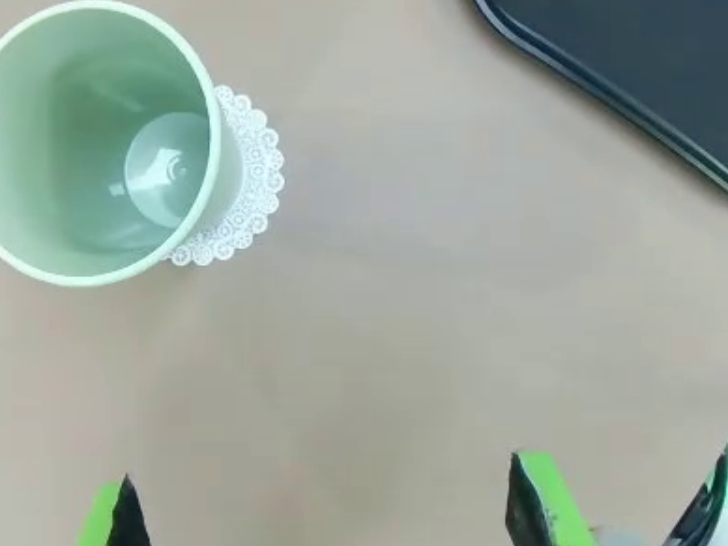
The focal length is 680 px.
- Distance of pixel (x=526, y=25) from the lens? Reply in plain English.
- About 13.6 inches.
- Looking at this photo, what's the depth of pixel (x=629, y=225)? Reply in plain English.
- Maybe 14.4 inches.
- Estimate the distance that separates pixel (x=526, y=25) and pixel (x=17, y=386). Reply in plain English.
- About 13.4 inches apart.
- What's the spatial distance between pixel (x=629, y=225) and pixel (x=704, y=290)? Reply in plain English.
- It comes to 2.6 inches.
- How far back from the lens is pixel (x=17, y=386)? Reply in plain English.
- I'd say 13.1 inches.
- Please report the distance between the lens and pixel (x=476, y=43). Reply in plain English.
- Looks like 13.7 inches.
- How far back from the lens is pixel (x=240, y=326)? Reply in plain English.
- It's about 13.6 inches away.
